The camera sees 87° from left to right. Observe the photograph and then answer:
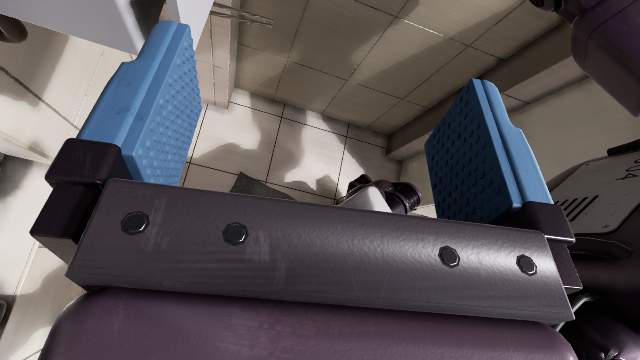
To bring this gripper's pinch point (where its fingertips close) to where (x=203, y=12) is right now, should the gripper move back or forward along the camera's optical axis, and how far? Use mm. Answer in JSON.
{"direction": "forward", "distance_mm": 101}

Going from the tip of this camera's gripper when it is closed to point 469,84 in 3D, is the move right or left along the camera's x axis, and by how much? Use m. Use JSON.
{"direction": "right", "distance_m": 0.050}

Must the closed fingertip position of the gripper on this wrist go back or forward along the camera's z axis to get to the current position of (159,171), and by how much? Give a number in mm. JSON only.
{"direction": "back", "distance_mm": 34}

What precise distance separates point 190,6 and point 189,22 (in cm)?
1.2

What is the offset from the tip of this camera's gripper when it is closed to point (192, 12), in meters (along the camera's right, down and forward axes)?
(-0.082, -0.071, 0.081)

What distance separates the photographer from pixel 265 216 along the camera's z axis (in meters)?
0.066

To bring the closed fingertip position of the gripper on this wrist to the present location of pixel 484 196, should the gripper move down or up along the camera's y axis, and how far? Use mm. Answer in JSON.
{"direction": "down", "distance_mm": 37}

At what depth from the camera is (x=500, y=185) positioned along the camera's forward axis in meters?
0.096

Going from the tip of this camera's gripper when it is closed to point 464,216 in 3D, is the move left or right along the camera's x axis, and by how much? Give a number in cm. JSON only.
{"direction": "right", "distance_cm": 4.4}

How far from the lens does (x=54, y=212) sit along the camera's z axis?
66mm

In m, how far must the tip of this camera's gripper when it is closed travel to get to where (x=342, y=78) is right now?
1.307

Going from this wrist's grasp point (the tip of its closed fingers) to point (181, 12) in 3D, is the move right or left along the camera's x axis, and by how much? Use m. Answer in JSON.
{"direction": "left", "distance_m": 0.082}

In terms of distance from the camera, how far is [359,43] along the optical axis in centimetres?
114.0

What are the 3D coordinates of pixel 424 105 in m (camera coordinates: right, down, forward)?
(0.451, -0.321, 1.451)

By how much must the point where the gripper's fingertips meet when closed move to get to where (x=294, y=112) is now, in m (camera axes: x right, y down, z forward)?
(-0.132, -0.309, 1.575)

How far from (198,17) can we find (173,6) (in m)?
0.040

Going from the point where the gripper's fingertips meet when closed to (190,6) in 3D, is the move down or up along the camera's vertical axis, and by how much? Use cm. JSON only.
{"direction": "up", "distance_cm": 7.1}

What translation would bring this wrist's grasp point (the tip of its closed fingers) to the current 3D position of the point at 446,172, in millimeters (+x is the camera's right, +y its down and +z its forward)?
(45, 30, -1)

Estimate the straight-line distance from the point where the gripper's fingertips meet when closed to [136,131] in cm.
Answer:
7.0
